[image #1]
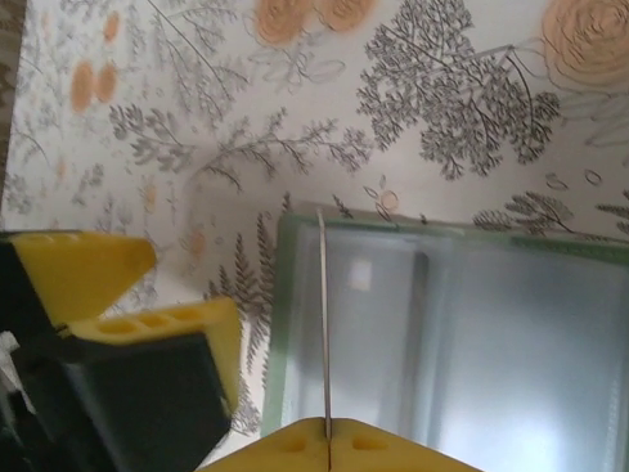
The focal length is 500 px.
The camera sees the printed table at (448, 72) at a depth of 18.2cm.
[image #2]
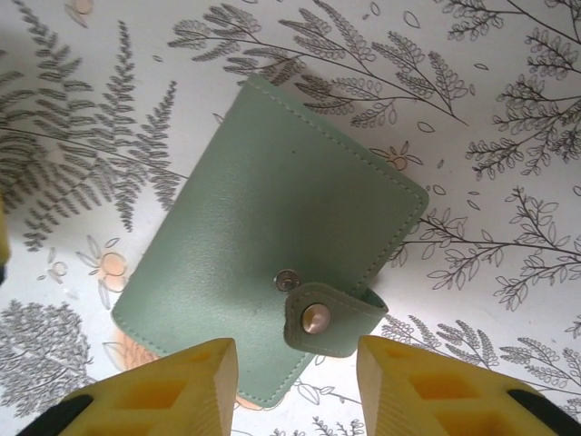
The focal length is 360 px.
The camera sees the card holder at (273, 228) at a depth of 12.1cm.
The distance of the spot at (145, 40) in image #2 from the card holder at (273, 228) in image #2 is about 8.4cm.
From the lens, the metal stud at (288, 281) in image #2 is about 12.4cm away.
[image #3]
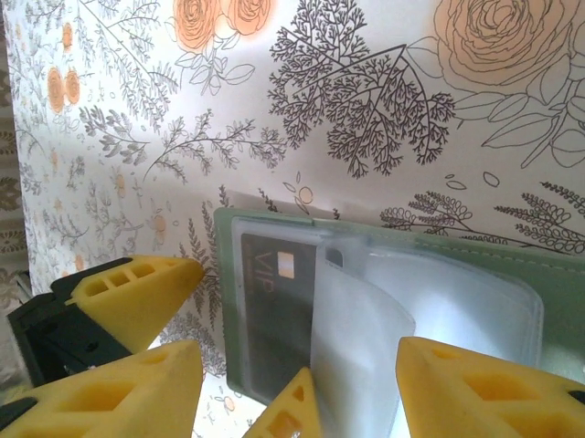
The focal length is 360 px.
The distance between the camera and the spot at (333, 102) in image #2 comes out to 12.9cm.
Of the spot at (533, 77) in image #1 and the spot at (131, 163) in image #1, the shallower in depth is the spot at (533, 77) in image #1.
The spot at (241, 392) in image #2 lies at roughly 14.0cm from the camera.
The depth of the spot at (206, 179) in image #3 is 19.8cm.
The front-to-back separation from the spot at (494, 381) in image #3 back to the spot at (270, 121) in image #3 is 9.0cm.
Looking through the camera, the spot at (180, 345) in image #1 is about 14.3cm away.
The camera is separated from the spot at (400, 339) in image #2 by 14.4cm.
